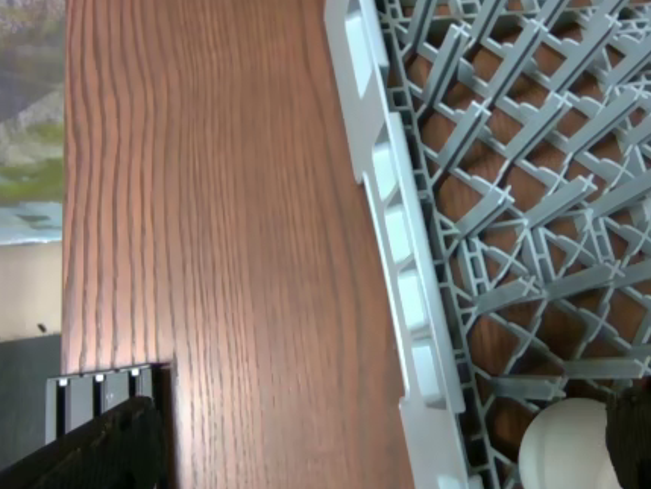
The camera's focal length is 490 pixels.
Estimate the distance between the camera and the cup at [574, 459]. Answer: approx. 217 millimeters
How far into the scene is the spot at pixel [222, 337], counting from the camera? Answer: approx. 334 millimeters
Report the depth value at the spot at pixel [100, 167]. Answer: approx. 363 millimeters
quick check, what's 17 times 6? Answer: 102
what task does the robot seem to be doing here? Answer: It seems to be putting a rounded item into the rack or taking it out.
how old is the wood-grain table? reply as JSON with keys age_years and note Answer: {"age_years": null, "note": "can't tell the table's age from a photo"}
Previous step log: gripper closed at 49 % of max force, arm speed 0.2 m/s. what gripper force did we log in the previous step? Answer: The gripper closed at 49 % of max force.
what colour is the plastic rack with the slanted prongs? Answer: light grey
